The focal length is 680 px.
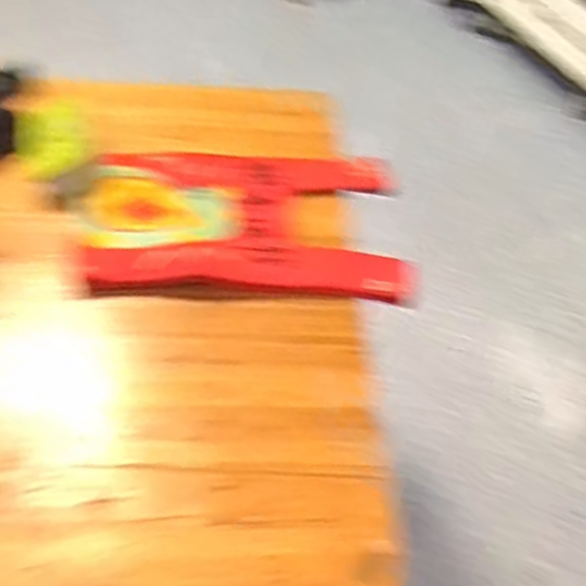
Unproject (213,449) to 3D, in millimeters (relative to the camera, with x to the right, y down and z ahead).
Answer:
(-65, 128, 553)

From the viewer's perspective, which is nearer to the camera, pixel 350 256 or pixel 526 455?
pixel 350 256

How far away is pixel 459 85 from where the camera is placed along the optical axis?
1.962m

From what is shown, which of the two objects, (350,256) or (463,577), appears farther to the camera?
(463,577)

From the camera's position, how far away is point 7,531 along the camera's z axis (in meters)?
0.492

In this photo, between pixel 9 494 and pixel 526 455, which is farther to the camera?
pixel 526 455

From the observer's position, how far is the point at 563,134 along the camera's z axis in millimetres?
1809

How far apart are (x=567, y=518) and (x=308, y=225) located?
26.22 inches

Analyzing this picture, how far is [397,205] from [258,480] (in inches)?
50.55

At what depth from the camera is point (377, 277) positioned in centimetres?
68.5

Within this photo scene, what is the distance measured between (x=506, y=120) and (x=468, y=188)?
0.250 m

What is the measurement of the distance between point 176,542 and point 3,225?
0.409 m

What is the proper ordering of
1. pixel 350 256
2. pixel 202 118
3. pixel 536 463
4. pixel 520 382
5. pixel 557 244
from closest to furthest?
pixel 350 256
pixel 202 118
pixel 536 463
pixel 520 382
pixel 557 244

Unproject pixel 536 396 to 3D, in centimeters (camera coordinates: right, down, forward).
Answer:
(47.6, 20.3, 132.9)

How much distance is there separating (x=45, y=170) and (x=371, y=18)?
1759 millimetres

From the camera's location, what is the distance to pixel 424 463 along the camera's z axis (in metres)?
1.106

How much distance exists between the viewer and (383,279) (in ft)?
2.257

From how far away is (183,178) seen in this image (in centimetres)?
75.9

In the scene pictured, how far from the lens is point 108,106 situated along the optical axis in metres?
0.801

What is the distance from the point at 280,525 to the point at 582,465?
2.622ft

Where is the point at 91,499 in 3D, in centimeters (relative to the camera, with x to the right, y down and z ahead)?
(-15.3, 15.8, 51.8)

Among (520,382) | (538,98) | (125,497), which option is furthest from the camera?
(538,98)

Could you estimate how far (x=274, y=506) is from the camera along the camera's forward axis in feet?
1.747
